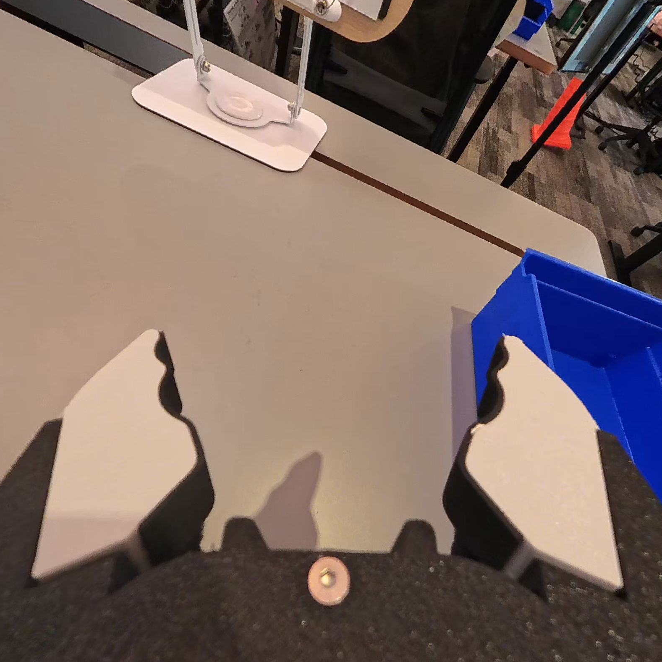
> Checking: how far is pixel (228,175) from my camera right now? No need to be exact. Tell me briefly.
The camera's distance to pixel (228,175) comes out to 0.41 m.
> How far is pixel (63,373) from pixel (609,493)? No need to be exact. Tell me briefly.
Between pixel (63,373) and pixel (609,493), the distance is 0.30 m.
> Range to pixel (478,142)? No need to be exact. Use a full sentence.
From where the picture was taken, pixel (478,142) is about 2.54 m away.
